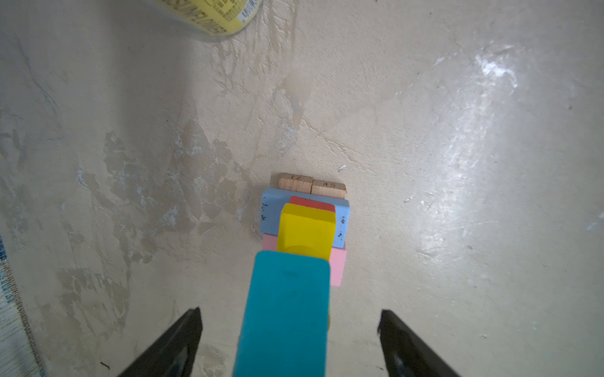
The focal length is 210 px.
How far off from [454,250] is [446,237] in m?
0.012

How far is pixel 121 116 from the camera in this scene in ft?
0.607

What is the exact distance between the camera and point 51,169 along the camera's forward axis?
216 mm

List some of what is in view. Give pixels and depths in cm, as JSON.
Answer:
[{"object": "tower", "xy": [307, 229], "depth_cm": 11.4}]

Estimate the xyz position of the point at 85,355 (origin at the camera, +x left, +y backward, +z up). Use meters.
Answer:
(0.285, -0.294, -0.227)

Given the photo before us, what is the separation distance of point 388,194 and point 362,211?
0.90 inches

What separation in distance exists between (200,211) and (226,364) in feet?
0.581

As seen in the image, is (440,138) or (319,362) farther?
(440,138)

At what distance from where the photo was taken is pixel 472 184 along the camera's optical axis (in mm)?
147

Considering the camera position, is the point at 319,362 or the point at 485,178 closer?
the point at 319,362

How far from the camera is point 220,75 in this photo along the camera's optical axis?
16.0 centimetres

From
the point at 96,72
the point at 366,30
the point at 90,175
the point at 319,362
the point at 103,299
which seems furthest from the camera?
the point at 103,299

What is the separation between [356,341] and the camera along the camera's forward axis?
7.86 inches

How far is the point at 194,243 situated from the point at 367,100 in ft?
0.630

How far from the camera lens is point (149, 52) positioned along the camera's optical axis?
0.166m

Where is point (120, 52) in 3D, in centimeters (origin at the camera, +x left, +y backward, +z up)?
(13.7, -17.0, 9.8)

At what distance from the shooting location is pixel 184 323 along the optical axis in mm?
80

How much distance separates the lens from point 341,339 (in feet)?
0.665
